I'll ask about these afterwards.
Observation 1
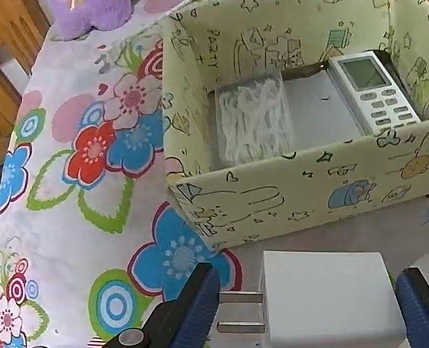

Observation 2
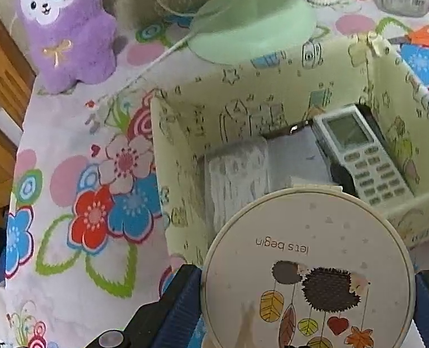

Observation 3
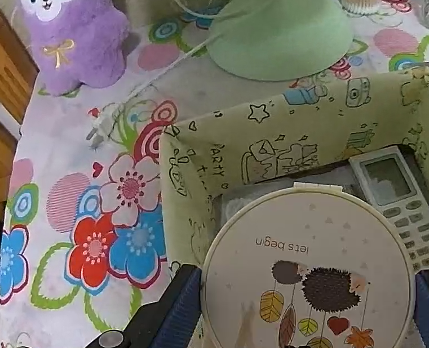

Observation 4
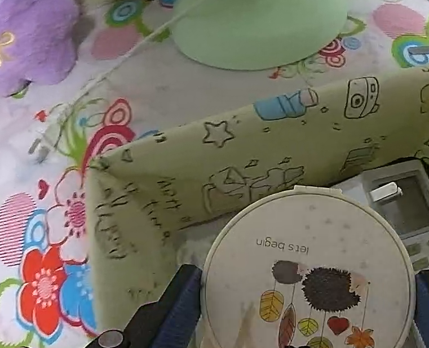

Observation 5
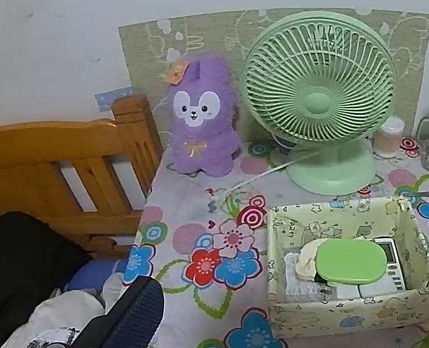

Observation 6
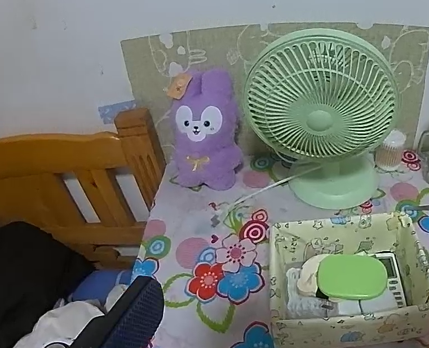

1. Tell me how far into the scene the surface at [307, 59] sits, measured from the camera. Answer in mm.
398 millimeters.
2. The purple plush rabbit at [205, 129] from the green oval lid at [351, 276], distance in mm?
361 millimeters.
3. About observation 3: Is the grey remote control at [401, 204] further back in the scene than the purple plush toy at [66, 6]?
No.
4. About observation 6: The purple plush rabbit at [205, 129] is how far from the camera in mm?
627 millimeters.
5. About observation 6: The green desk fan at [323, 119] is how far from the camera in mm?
432 millimeters.
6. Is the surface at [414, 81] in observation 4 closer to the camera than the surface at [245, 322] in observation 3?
No.
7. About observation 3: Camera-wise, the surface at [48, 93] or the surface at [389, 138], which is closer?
The surface at [389, 138].
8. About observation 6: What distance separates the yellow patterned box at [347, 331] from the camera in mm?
349 millimeters.
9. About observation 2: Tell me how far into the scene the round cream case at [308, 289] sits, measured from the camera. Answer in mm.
107 millimeters.
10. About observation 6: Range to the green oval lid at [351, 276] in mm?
407 millimeters.
